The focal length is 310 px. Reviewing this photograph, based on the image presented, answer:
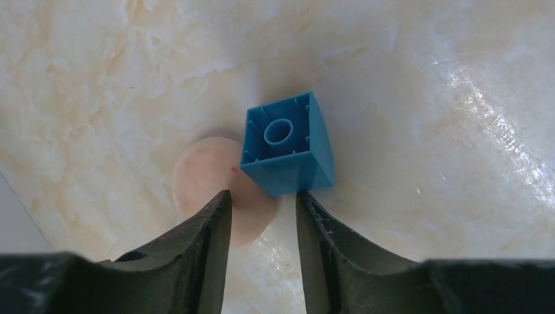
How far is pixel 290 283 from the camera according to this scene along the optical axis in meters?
0.165

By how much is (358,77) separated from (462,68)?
39 millimetres

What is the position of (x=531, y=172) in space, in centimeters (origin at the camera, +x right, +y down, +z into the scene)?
(9.8, 0.6, 11.8)

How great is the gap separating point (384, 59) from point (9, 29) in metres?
0.239

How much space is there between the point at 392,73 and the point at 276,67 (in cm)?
5.2

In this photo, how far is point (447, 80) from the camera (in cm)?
12.1

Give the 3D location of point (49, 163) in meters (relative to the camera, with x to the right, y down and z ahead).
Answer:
(-0.163, 0.004, 0.213)

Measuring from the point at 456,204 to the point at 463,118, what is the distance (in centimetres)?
3.6

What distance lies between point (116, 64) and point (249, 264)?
0.452ft

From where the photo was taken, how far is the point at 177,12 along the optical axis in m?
0.154

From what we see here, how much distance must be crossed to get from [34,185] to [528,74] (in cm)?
30.0

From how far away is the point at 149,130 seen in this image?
17.6 centimetres

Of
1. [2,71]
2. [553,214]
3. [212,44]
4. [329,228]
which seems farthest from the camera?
[2,71]

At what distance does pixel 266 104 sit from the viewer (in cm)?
13.5

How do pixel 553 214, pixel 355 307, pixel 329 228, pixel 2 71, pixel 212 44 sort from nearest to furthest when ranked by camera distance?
pixel 355 307 < pixel 329 228 < pixel 553 214 < pixel 212 44 < pixel 2 71

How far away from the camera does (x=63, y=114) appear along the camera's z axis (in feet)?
0.647

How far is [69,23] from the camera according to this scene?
180 millimetres

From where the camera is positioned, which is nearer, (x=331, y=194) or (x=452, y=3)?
(x=452, y=3)

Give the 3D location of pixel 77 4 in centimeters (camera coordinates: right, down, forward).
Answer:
(-11.8, -9.0, 17.5)

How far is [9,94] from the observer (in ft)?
0.695

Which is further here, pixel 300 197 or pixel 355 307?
pixel 300 197

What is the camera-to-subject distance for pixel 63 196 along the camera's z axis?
215 millimetres

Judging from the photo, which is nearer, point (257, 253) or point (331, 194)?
point (331, 194)
